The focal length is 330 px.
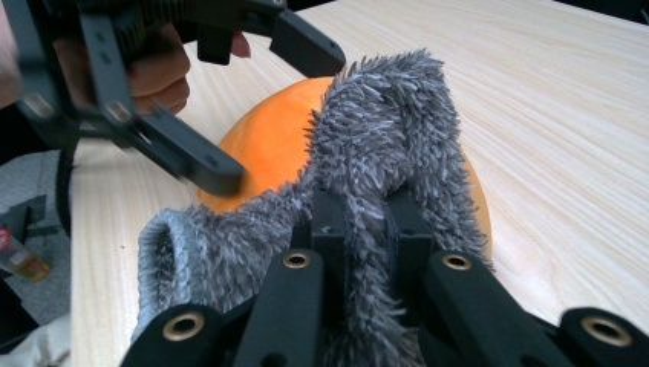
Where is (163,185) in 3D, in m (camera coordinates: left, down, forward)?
(0.125, 0.002, 0.258)

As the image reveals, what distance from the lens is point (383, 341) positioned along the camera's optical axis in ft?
0.248

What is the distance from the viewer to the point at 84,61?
0.466 ft

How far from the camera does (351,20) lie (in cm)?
45.8

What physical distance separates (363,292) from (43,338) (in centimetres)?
34.3

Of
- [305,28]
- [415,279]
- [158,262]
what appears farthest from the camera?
[305,28]

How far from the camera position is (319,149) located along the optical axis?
9.9 centimetres

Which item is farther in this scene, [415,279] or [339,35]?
[339,35]

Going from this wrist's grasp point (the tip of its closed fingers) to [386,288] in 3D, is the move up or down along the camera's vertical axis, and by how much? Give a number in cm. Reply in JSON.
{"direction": "down", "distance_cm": 1.8}

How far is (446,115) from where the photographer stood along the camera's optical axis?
0.313ft

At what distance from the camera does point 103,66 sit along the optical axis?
4.77 inches

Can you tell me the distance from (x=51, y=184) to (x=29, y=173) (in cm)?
15.1

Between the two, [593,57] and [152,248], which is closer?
[152,248]

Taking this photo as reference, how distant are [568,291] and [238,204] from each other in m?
0.177

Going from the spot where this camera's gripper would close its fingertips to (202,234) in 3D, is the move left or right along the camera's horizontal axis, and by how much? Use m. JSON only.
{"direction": "left", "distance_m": 0.044}

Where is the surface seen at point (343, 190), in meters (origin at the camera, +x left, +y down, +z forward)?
(-0.005, 0.002, 0.090)

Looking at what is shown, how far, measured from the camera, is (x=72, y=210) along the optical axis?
249 millimetres

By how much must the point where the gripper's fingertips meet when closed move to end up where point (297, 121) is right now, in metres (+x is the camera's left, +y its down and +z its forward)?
(0.019, -0.030, 0.013)

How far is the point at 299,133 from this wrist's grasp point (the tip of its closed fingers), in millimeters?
32

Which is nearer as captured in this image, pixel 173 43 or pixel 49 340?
pixel 173 43

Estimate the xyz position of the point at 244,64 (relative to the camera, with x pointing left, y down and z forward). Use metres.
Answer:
(0.094, -0.139, 0.390)

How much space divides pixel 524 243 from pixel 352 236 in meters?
0.161

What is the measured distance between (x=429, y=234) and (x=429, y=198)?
0.079 feet

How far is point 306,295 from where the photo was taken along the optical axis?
0.195 feet

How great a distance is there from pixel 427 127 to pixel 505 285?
0.131m

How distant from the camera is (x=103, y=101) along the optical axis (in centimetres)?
11.6

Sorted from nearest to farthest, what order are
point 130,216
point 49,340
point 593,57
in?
1. point 130,216
2. point 49,340
3. point 593,57
